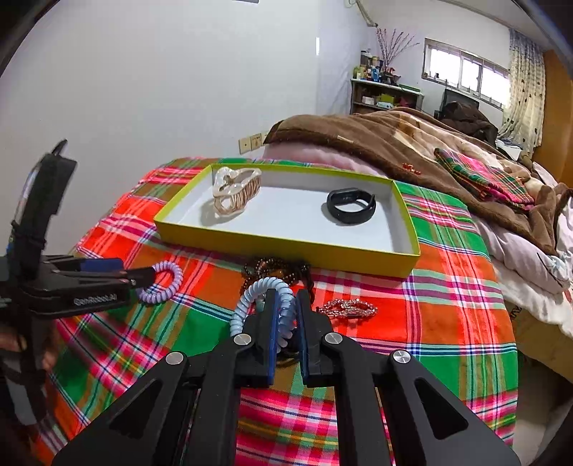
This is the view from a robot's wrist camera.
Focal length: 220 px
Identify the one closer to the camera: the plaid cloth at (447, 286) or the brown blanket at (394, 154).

plaid cloth

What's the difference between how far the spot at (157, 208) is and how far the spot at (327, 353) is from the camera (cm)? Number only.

21.5

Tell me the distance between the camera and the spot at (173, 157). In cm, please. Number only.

88.0

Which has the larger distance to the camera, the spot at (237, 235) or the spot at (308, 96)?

spot at (308, 96)

